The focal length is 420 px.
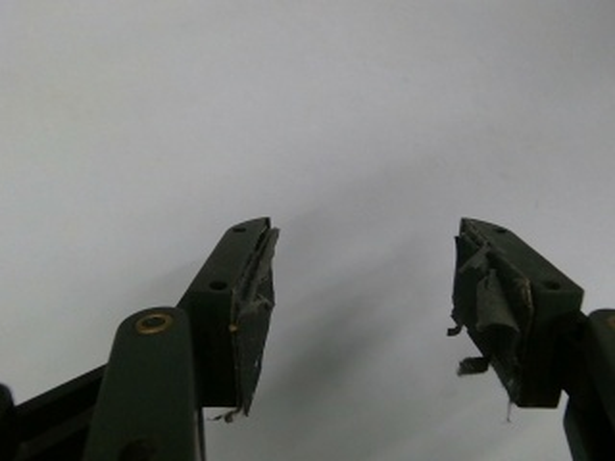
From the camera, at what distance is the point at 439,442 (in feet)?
0.390

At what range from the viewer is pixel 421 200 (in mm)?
151

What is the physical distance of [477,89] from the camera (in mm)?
172

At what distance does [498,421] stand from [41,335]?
14.2 centimetres

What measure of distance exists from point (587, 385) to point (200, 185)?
0.130 m

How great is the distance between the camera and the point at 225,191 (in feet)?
0.504

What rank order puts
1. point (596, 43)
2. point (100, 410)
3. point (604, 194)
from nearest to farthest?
point (100, 410)
point (604, 194)
point (596, 43)

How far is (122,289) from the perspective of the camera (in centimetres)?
13.9

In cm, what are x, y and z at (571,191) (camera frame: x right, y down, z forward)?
(10.0, -1.5, 15.2)

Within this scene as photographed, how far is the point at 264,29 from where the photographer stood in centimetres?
18.7

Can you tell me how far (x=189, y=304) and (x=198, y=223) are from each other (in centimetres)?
7.7

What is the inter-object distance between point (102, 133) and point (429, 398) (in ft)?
0.496

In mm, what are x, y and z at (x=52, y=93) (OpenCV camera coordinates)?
(-102, -56, 173)

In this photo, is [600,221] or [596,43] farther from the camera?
[596,43]

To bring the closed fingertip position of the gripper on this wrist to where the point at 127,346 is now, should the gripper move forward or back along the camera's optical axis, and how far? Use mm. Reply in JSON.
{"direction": "back", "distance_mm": 48}

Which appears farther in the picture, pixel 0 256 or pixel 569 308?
pixel 0 256

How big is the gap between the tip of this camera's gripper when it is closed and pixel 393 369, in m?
0.040

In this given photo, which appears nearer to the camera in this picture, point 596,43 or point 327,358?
point 327,358

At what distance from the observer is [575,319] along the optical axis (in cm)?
7.0

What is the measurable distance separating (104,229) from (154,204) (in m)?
0.018

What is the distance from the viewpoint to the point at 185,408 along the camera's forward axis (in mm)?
54

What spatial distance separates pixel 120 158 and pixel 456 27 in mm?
156

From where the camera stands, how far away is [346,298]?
13.7 cm

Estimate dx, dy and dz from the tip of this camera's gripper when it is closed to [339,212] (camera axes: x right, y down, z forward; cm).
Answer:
(-0.4, -1.4, 3.7)

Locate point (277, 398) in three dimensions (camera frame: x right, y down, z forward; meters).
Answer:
(-0.009, 0.050, 0.125)

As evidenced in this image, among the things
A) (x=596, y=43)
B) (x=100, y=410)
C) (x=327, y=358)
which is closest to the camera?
(x=100, y=410)

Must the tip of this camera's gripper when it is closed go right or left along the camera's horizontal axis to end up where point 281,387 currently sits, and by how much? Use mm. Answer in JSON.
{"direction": "left", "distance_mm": 24}
